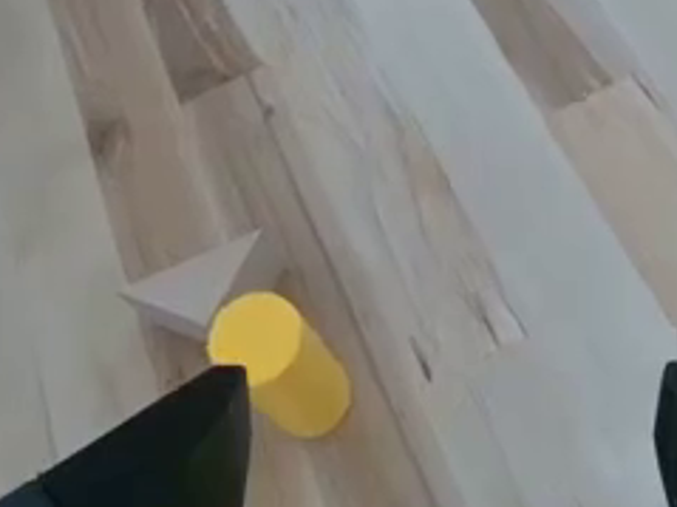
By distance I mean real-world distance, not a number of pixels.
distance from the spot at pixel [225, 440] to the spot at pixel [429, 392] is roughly 24 centimeters
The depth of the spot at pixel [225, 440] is 9 centimeters.
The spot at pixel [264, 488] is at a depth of 32 centimeters.
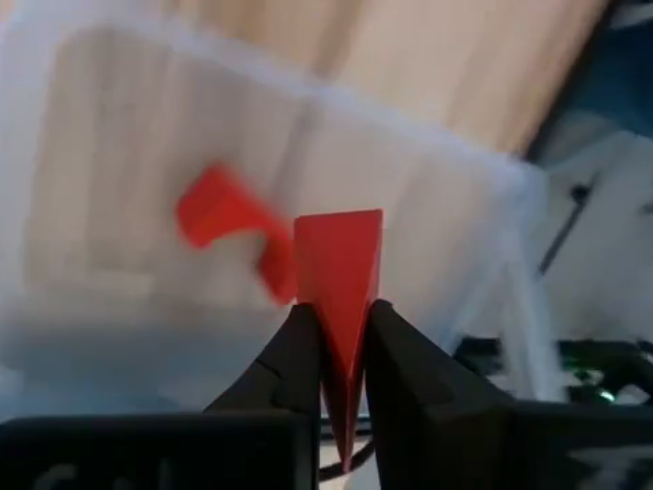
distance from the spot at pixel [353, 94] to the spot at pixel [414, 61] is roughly 3 centimeters
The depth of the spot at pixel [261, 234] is 21 centimeters.
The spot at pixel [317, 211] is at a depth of 22 centimeters.
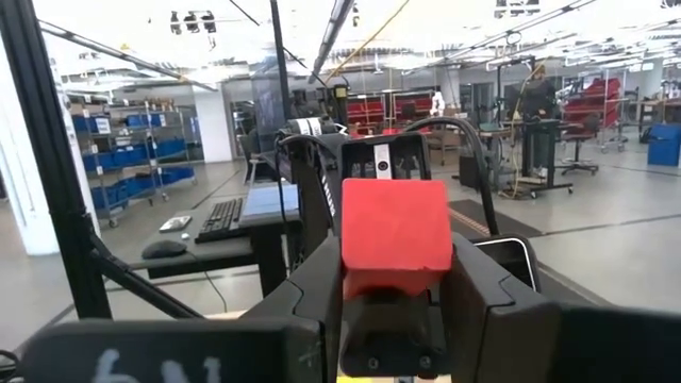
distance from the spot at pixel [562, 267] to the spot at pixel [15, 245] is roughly 540 centimeters
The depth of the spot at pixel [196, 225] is 119 centimeters.
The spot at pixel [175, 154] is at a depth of 488 centimeters.
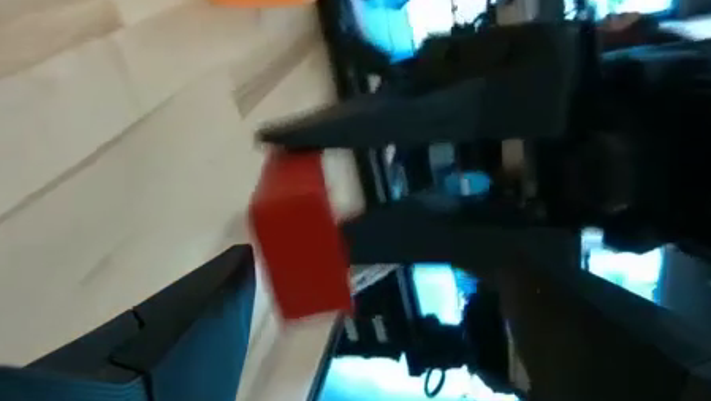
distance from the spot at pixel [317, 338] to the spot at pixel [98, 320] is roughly 27 centimeters
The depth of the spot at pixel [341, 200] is 55 centimeters.
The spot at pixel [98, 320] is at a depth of 23 centimeters.
